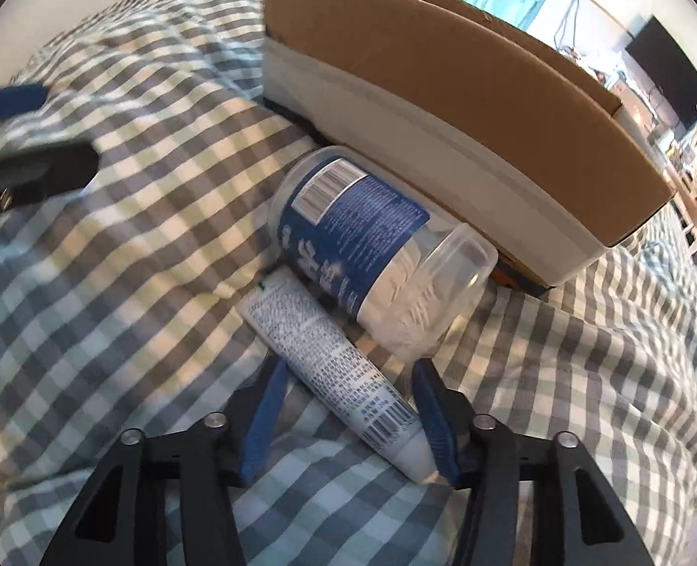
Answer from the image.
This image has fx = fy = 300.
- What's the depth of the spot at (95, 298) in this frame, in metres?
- 0.085 metres
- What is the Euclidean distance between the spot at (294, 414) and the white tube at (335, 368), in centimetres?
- 2.7 centimetres
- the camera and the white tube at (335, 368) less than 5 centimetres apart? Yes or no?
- No
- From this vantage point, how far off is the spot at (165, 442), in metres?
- 0.062 metres
